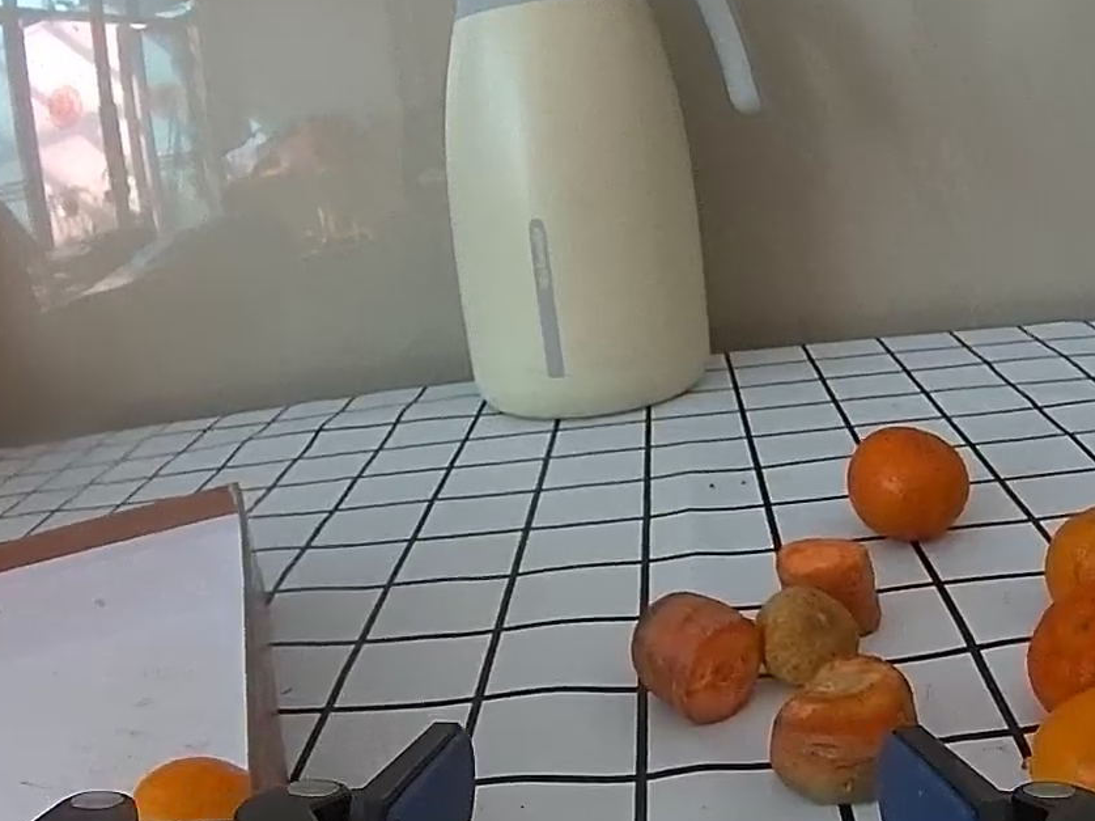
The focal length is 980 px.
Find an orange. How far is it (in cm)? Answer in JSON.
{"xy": [907, 481], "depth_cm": 32.0}
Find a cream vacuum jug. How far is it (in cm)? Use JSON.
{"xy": [564, 131], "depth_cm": 45.2}
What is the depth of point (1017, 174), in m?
0.59
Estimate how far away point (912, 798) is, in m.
0.12
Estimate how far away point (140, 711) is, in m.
0.27
